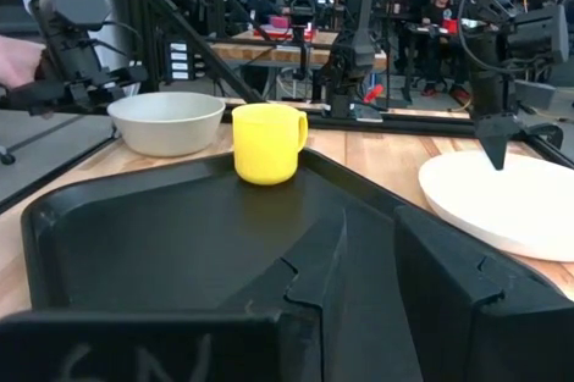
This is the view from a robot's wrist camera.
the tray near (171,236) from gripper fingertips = 35.1 centimetres
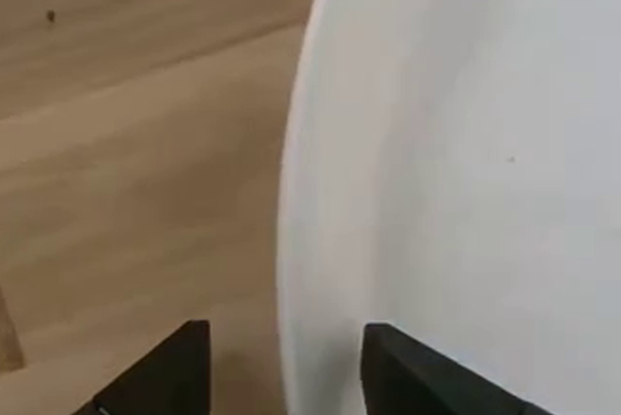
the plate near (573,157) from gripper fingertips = 6.8 centimetres
